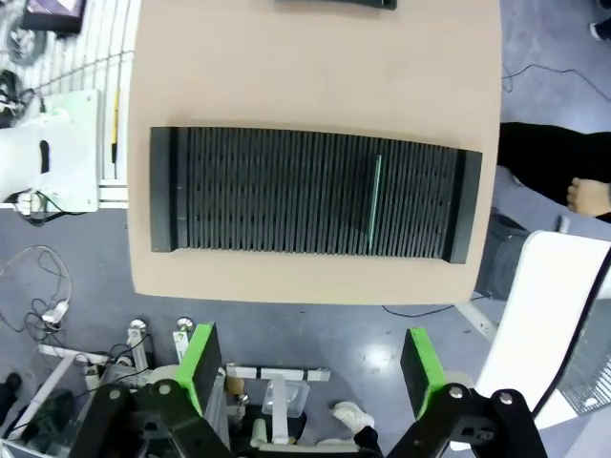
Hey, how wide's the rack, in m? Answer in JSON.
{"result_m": 0.176}

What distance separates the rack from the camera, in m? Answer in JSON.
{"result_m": 0.477}

